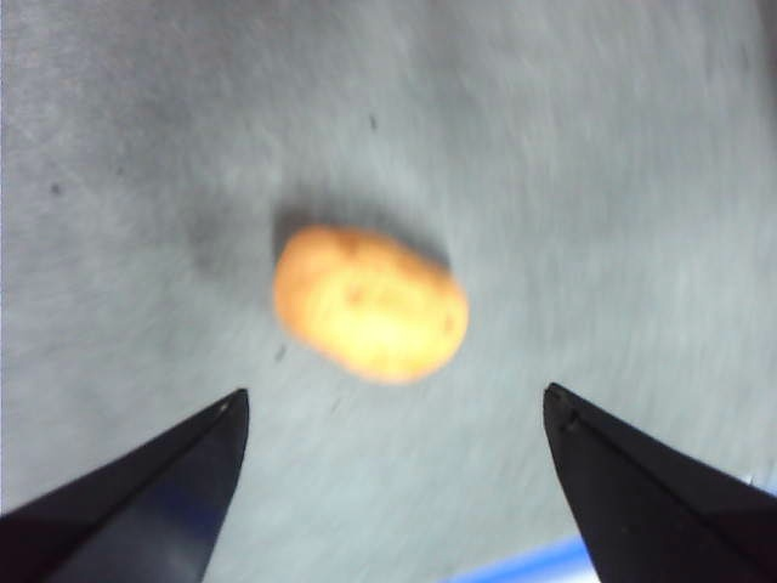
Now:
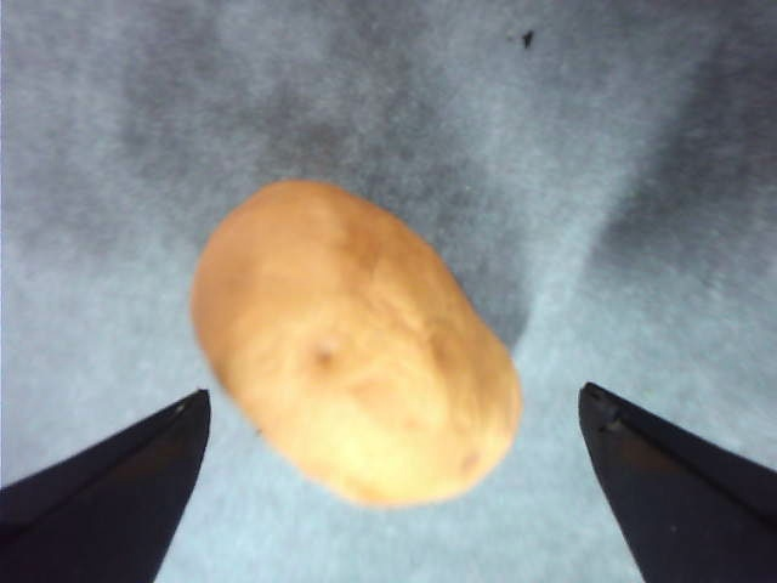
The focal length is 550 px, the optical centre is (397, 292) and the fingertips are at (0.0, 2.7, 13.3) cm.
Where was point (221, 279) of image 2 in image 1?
[289, 289]
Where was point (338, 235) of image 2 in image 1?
[335, 241]
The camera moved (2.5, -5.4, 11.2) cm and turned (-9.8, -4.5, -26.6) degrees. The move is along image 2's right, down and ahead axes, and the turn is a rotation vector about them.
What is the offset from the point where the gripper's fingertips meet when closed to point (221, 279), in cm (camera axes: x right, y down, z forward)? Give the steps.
Match in image 1: (289, 289)
Lens distortion: small
Without the rotation = (289, 289) rotated by (9.8, 4.5, 26.6) degrees = (364, 159)
Shift in x = 364 - 221 = 143 px
Pixels from centre = 364 - 397 = -33 px
Depth = (focal length · move right - pixels from centre · move ahead) / shift = (550 · 2.5 - (-33) · 11.2) / 143 = (1375 - (-369.6)) / 143 = 1744.6 / 143 = 12.2 cm
Right of the camera = (x - centre x) · depth / focal length = (221 - 397) · 12.2 / 550 = -3.9 cm
Down from the camera = (y - centre y) · depth / focal length = (279 - 292) · 12.2 / 550 = -0.3 cm
Offset = (right, down, depth) - fingertips = (-3.9, -0.3, 12.2) - (0.0, 2.7, 13.3) = (-3.9, -3.0, -1.1) cm
Is that point where the fingertips would close? no
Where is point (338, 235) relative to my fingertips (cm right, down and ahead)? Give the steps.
Match in image 1: (335, 241)
Lens distortion: small
Without the rotation = (335, 241) rotated by (9.8, 4.5, 26.6) degrees = (428, 134)
Shift in y = 134 - 235 = -101 px
Pixels from centre = 134 - 292 = -158 px
Depth = (focal length · move down - pixels from centre · move ahead) / shift = (550 · (-5.4) - (-158) · 11.2) / (-101) = (-2970 - (-1769.6)) / (-101) = -1200.4 / (-101) = 11.9 cm
Right of the camera = (x - centre x) · depth / focal length = (338 - 397) · 11.9 / 550 = -1.3 cm
Down from the camera = (y - centre y) · depth / focal length = (235 - 292) · 11.9 / 550 = -1.2 cm
Offset = (right, down, depth) - fingertips = (-1.3, -1.2, 11.9) - (0.0, 2.7, 13.3) = (-1.3, -3.9, -1.4) cm
Is that point where the fingertips would close? no
